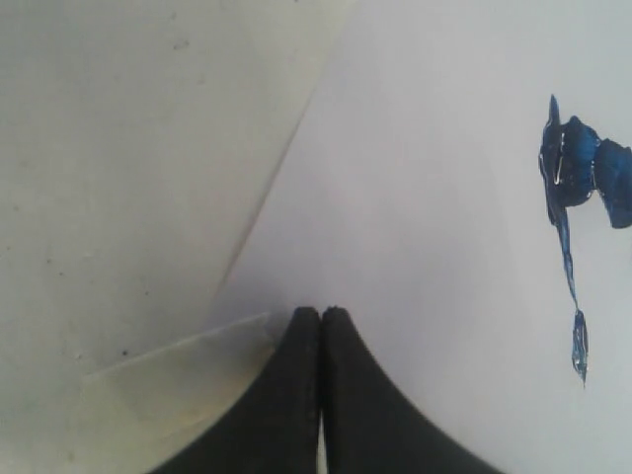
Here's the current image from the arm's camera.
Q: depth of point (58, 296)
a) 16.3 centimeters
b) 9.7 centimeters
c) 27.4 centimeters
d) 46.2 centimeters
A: b)
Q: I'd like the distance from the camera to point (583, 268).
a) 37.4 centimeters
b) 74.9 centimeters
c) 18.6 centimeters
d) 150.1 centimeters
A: c)
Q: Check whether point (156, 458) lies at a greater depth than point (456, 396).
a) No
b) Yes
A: a)
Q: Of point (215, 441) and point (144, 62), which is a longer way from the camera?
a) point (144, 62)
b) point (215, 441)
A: a)
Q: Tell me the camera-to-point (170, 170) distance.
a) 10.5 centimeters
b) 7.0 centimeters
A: a)
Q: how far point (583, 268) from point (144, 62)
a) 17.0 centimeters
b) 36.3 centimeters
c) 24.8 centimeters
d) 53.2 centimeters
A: a)
